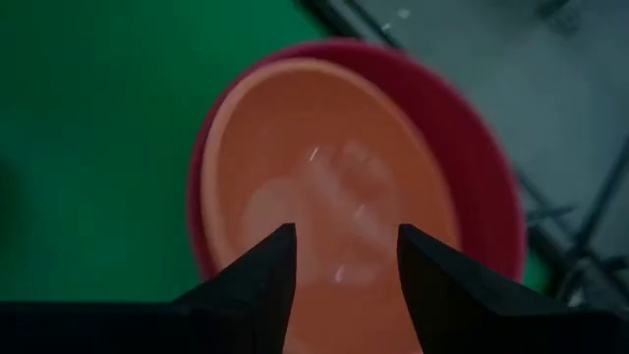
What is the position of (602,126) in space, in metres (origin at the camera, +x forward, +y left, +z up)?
(1.859, -1.689, 0.306)

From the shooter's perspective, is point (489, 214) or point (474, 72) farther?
point (474, 72)

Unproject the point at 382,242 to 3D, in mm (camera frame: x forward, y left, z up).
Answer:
(264, -55, -53)

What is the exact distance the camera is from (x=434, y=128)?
28.8 centimetres

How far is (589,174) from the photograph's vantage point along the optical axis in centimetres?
169.1

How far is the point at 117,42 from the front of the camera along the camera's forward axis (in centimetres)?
30.8

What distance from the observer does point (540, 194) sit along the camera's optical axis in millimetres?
1542

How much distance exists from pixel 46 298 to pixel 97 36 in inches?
9.27

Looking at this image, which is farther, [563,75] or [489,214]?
[563,75]

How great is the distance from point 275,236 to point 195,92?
26.8 cm

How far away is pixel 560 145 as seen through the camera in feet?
5.569

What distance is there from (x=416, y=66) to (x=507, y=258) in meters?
0.172

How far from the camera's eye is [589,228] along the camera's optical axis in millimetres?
1564

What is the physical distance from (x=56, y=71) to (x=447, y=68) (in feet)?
5.521

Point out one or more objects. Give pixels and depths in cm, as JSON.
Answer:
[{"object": "orange bowl", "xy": [324, 197], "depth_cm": 27.1}]

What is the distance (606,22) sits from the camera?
7.339 ft

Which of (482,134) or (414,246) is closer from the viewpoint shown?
(414,246)

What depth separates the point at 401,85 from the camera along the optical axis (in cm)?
28.2
